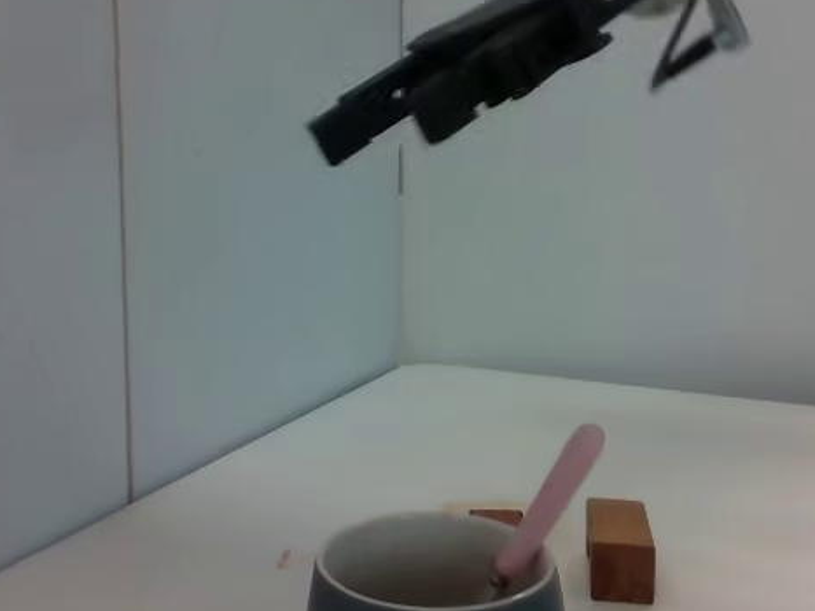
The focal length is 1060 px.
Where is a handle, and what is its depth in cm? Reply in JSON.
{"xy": [551, 503], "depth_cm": 37.6}
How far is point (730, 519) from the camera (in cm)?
64.4
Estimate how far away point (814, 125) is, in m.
0.906
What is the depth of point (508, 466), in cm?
75.0
